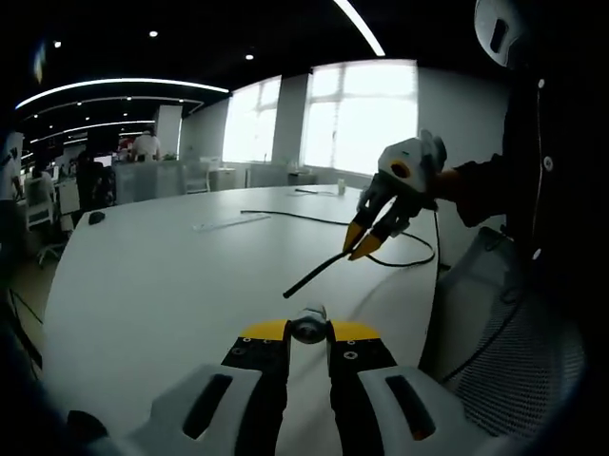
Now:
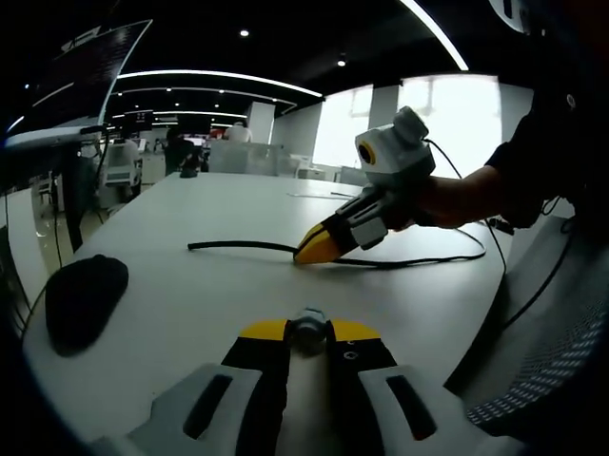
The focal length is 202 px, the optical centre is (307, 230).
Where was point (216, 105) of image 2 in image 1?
[125, 114]
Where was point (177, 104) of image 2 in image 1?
[87, 118]
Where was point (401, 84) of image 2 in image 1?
[310, 72]
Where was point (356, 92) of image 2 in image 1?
[264, 84]
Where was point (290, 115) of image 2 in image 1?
[197, 114]
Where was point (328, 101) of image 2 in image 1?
[235, 96]
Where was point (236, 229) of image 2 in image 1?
[151, 314]
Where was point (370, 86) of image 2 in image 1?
[278, 78]
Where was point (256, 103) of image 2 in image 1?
[163, 106]
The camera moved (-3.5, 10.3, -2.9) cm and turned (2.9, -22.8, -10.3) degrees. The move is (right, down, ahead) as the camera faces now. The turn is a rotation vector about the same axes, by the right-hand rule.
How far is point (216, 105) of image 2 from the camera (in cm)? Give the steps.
Match in image 1: (125, 114)
Lens distortion: too large to triangulate
Depth by eye ~ 541.0 cm
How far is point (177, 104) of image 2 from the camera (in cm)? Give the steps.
Match in image 1: (87, 118)
Lens distortion: too large to triangulate
Depth by eye ~ 467.4 cm
